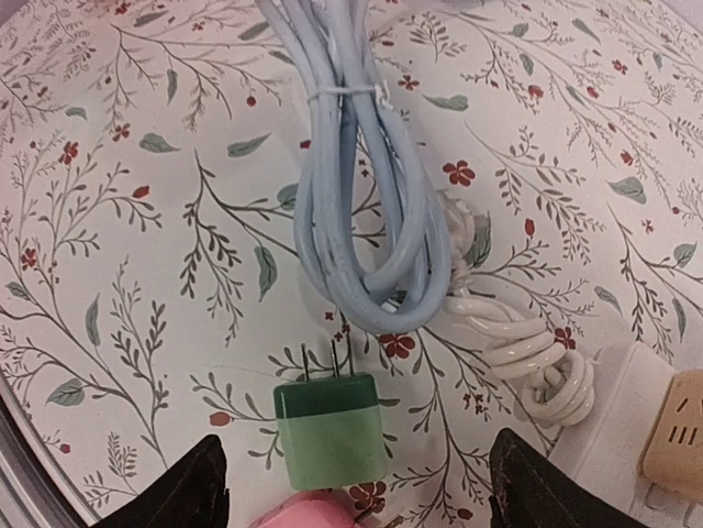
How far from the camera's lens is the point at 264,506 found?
0.484 ft

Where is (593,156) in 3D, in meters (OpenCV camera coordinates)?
(0.154, -0.067, 0.199)

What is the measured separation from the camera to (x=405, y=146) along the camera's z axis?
124 millimetres

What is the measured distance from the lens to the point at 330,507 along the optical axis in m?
0.136

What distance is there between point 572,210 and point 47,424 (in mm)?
328

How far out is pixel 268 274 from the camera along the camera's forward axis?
0.178 meters

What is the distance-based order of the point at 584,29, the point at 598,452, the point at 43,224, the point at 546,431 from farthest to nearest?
the point at 584,29
the point at 43,224
the point at 546,431
the point at 598,452

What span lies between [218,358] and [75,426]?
0.100m

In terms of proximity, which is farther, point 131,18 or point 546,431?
point 131,18

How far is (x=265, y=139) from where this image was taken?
7.84 inches

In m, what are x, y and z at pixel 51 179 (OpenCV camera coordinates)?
(-0.206, -0.056, 0.194)

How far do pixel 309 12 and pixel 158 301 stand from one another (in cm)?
15.3

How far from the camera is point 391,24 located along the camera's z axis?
0.227m

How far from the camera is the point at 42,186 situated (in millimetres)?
193

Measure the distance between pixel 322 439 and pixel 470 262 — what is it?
0.108 metres

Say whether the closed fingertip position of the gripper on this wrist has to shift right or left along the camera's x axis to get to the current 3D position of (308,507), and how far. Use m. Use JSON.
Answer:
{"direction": "left", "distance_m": 0.020}

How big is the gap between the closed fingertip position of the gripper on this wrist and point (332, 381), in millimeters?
48

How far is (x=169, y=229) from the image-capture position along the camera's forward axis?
184mm

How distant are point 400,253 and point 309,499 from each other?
110 millimetres

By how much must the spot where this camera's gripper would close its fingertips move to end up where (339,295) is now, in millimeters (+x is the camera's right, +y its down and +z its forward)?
(-5, -42, 26)

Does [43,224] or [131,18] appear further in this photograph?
[131,18]

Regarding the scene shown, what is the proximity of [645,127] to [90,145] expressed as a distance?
0.396m

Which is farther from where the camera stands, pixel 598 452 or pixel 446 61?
pixel 446 61

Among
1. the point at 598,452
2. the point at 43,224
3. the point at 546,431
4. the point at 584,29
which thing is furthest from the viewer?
the point at 584,29

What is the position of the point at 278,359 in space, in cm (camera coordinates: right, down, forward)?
(-3.4, 4.5, 16.7)

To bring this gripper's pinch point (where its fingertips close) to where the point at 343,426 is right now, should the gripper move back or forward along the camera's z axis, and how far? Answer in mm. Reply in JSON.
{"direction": "forward", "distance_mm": 41}

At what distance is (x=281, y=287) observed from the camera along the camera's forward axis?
0.578ft
